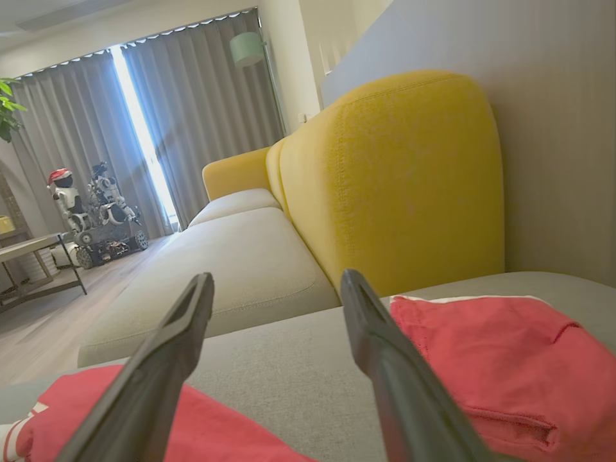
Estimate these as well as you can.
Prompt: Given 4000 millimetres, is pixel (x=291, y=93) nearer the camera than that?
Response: Yes.

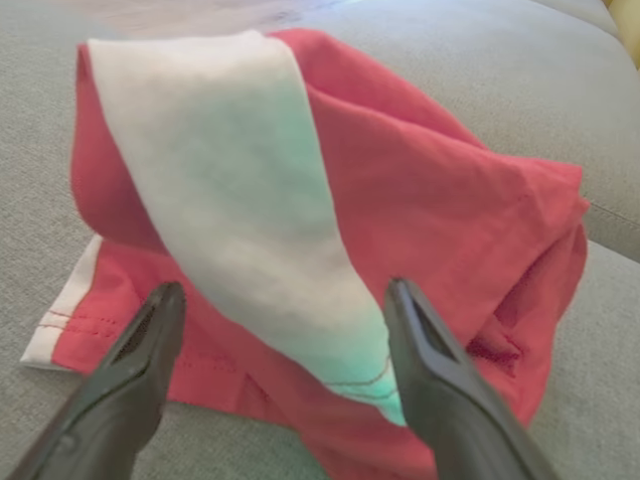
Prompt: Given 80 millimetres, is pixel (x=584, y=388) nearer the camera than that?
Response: No.

